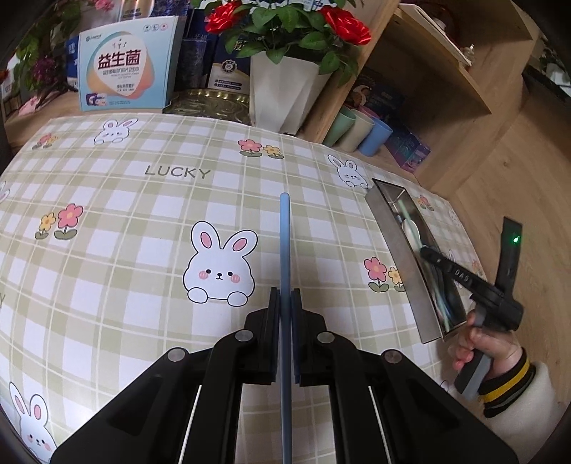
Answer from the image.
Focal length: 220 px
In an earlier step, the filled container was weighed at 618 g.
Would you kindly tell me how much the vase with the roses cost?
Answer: The photo can't tell me that.
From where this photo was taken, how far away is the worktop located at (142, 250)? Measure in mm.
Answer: Close to 191 mm.
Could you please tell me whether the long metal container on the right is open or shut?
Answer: It is open.
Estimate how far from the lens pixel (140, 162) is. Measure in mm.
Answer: Depth: 252 mm.
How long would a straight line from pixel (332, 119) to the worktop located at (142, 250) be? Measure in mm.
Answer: approx 403 mm
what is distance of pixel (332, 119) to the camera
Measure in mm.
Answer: It's 392 mm away.
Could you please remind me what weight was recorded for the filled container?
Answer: The filled container was recorded at 618 g.
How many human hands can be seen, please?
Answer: One hand.
